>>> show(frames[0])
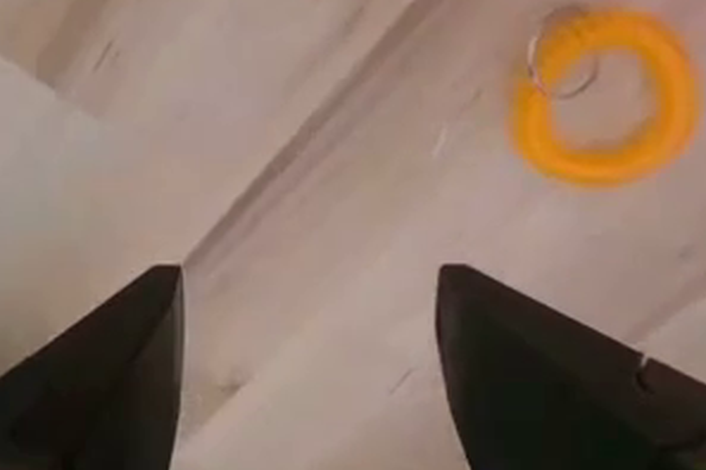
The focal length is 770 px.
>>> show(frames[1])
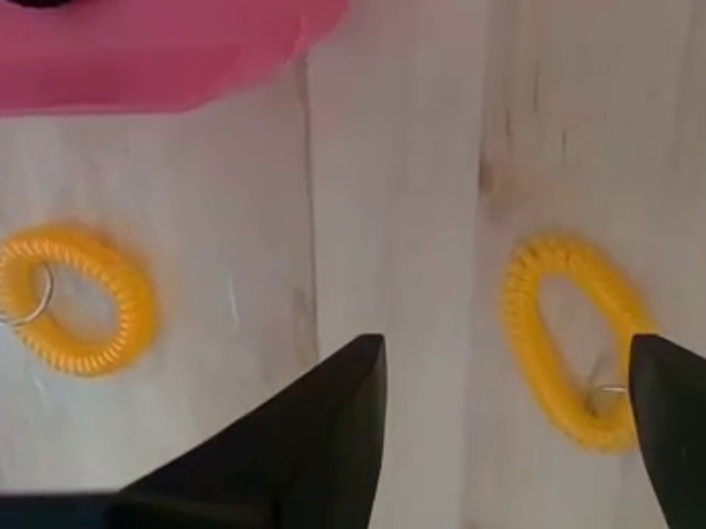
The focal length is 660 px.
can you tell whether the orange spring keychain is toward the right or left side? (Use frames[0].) right
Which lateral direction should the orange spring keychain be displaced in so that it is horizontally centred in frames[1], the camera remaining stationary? right
